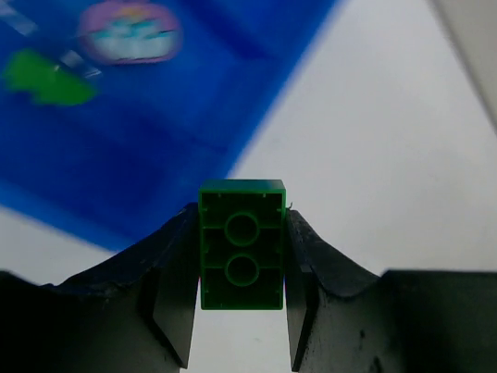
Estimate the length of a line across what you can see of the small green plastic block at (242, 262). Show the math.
Physical span ≈ 4.9 cm
Opposite edges: (242, 180), (242, 309)
Apparent span = 309 - 180 = 129 px
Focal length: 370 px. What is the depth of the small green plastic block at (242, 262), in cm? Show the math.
Depth = focal length × physical span / apparent span = 370 × 4.9 / 129 = 14.1 cm
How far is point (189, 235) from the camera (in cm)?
11.5
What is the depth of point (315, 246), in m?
0.10
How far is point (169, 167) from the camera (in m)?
0.31
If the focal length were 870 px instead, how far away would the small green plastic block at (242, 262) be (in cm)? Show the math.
Depth = focal length × physical span / apparent span = 870 × 4.9 / 129 = 33.0 cm
